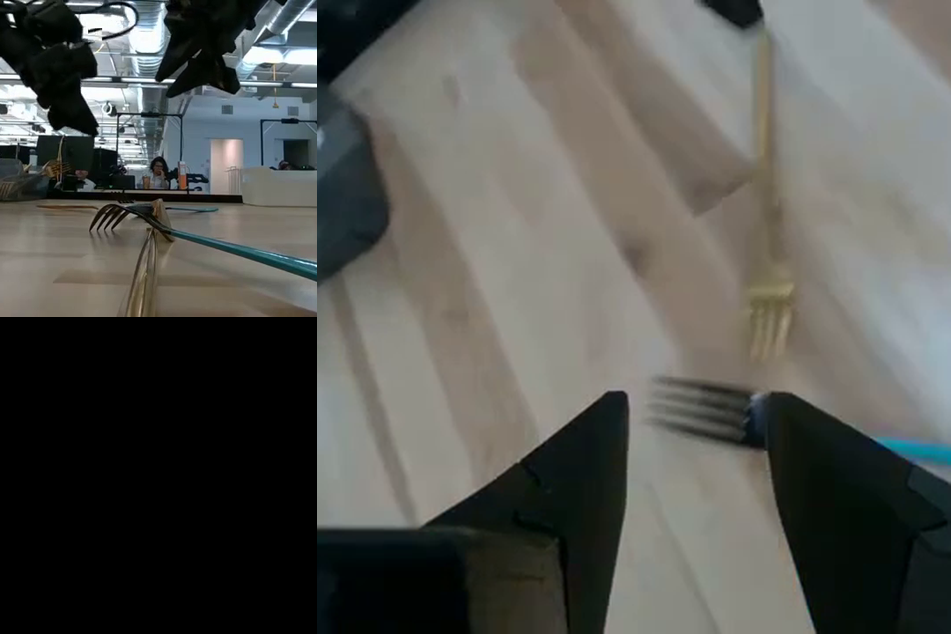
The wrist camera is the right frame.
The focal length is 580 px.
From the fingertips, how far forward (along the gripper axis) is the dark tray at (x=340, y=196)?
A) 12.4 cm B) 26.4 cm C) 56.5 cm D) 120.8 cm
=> B
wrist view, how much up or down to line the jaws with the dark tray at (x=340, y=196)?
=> 0.3 cm up
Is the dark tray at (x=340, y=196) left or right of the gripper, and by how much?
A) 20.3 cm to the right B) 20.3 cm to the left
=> B
